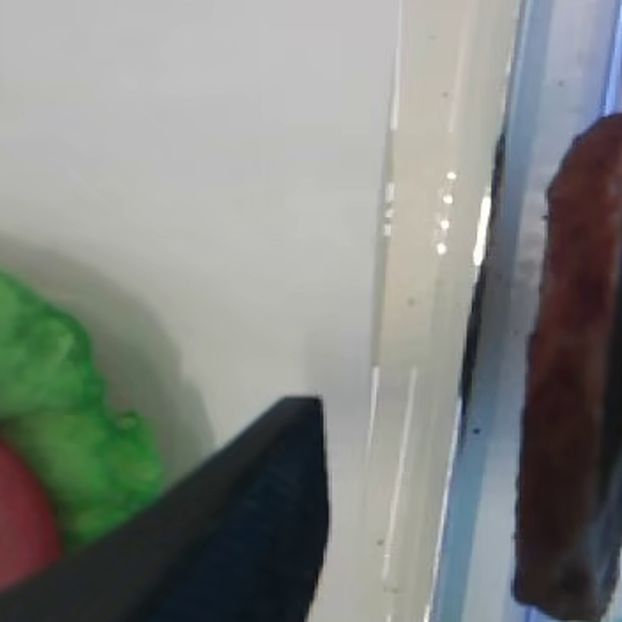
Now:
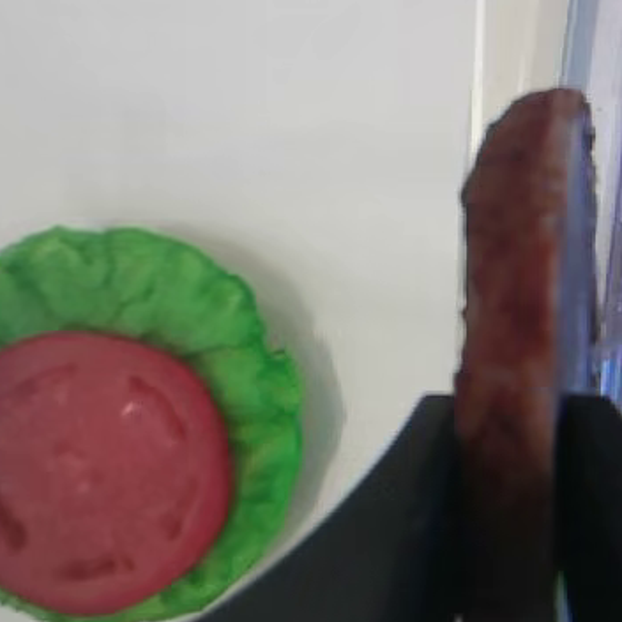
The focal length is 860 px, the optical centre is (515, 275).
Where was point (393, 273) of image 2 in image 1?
[289, 298]
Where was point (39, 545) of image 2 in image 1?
out of view
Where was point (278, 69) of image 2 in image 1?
[125, 23]
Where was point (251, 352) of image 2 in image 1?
[89, 416]
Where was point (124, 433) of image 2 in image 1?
out of view
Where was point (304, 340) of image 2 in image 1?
[171, 385]
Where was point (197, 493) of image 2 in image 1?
hidden
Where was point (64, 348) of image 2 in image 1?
out of view
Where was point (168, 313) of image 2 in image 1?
out of view
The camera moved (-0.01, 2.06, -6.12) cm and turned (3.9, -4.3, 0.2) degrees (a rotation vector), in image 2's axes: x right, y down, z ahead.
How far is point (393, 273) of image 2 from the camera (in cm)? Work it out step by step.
In image 1: (289, 298)
Lens distortion: small
Without the rotation = (289, 298) rotated by (-3.9, 4.3, -0.2) degrees = (356, 357)
Shift in y = 357 - 273 = 84 px
Pixels from centre = 357 - 275 = 82 px
Depth = (focal length * move down - pixels from centre * move ahead) / shift = (860 * 2.06 - 82 * (-6.12)) / 84 = (1771.6 - (-501.84)) / 84 = 2273.44 / 84 = 27.1 cm
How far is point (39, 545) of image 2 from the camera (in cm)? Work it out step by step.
In image 1: out of view, so can't triangulate
Estimated depth ~ 24.7 cm
